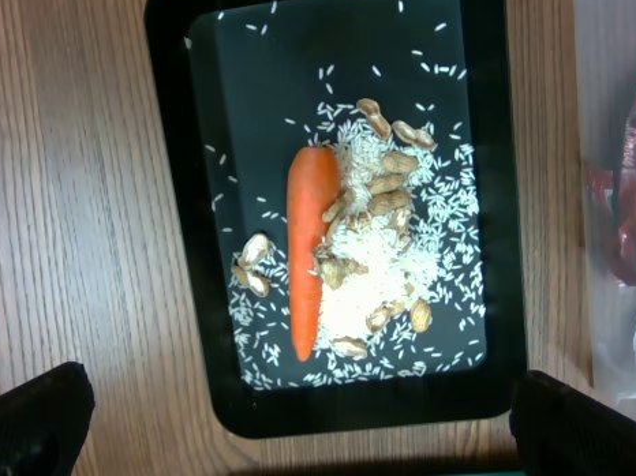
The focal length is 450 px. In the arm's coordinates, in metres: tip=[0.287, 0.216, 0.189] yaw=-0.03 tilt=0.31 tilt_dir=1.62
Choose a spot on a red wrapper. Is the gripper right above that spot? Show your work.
Red wrapper: at (633, 216)
Where the gripper would land: (309, 248)
Gap right in the picture: about 0.175 m
Gap up in the picture: about 0.022 m
Picture right, in the arm's axes = (cos(yaw), sin(yaw)) = (cos(-0.03), sin(-0.03)) = (1.000, -0.030)
Picture up, in the arm's axes = (-sin(yaw), cos(yaw)) = (0.030, 1.000)
Move = gap right * picture right + gap up * picture up = 0.175 * (1.000, -0.030) + 0.022 * (0.030, 1.000) = (0.176, 0.017) m
New position = tip + move = (0.287, 0.216) + (0.176, 0.017) = (0.463, 0.233) m
Length of the move = sqrt(0.176^2 + 0.017^2) = 0.177 m
Lined up (within 0.02 m)? 0.177 >= 0.02, so no
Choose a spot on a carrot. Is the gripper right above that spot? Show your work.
Carrot: at (315, 173)
Where the gripper would land: (309, 248)
Gap right in the picture: about 0.003 m
Gap up in the picture: about 0.044 m
Picture right, in the arm's axes = (cos(yaw), sin(yaw)) = (cos(-0.03), sin(-0.03)) = (1.000, -0.030)
Picture up, in the arm's axes = (-sin(yaw), cos(yaw)) = (0.030, 1.000)
Move = gap right * picture right + gap up * picture up = 0.003 * (1.000, -0.030) + 0.044 * (0.030, 1.000) = (0.004, 0.044) m
New position = tip + move = (0.287, 0.216) + (0.004, 0.044) = (0.291, 0.260) m
Length of the move = sqrt(0.004^2 + 0.044^2) = 0.044 m
Lined up (within 0.02 m)? 0.044 >= 0.02, so no
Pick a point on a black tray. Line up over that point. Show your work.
Black tray: at (455, 394)
Where the gripper would land: (309, 248)
Gap right in the picture: about 0.096 m
Gap up in the picture: about -0.100 m
Picture right, in the arm's axes = (cos(yaw), sin(yaw)) = (cos(-0.03), sin(-0.03)) = (1.000, -0.030)
Picture up, in the arm's axes = (-sin(yaw), cos(yaw)) = (0.030, 1.000)
Move = gap right * picture right + gap up * picture up = 0.096 * (1.000, -0.030) + (-0.100) * (0.030, 1.000) = (0.093, -0.103) m
New position = tip + move = (0.287, 0.216) + (0.093, -0.103) = (0.380, 0.113) m
Length of the move = sqrt(0.093^2 + (-0.103)^2) = 0.139 m
Lined up to begin with (within 0.02 m)? 0.139 >= 0.02, so no
